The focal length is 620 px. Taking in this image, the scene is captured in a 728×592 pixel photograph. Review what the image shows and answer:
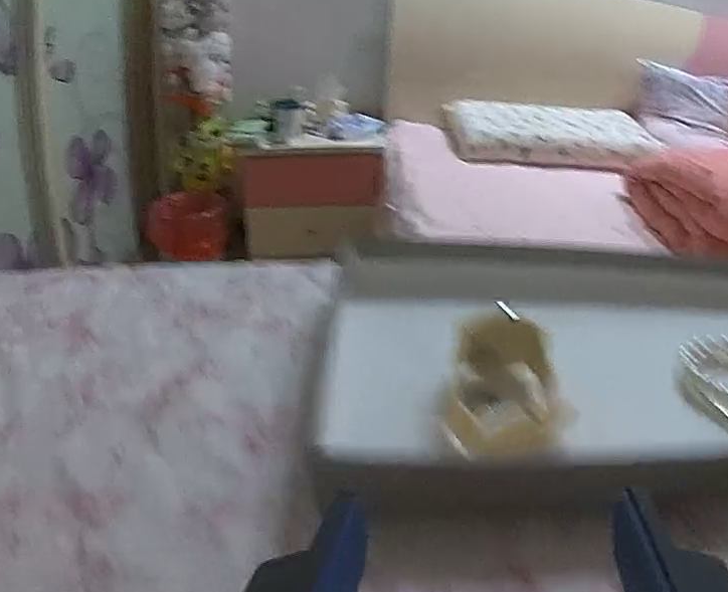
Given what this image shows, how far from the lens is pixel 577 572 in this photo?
20.2 centimetres

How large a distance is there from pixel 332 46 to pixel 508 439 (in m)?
2.071

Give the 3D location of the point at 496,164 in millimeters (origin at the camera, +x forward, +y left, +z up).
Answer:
(1750, -375, 388)

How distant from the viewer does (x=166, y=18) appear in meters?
1.842

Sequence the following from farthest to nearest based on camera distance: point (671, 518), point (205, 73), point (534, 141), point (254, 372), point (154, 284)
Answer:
point (205, 73) > point (534, 141) > point (154, 284) > point (254, 372) > point (671, 518)

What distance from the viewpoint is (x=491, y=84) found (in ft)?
6.780

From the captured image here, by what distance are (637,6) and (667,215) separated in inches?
43.40

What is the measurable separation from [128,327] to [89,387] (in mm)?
63

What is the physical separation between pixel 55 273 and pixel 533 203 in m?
1.239

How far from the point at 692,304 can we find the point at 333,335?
0.252 metres

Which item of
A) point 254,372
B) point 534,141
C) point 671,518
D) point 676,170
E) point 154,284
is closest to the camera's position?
point 671,518

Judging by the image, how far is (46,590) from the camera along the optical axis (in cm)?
19.5

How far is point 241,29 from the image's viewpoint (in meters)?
2.048

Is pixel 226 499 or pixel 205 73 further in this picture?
pixel 205 73

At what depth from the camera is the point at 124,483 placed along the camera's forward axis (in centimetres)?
24.9

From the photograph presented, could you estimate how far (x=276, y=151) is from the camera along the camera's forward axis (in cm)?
190.1

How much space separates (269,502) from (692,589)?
194mm

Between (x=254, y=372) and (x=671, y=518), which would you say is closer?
(x=671, y=518)

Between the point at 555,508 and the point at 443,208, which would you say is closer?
the point at 555,508

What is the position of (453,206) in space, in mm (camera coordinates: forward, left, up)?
(1447, -209, 213)

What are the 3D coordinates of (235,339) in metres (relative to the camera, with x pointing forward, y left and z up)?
(0.357, 0.076, -0.024)

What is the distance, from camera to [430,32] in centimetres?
200.2

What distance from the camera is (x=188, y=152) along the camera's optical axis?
2012 millimetres
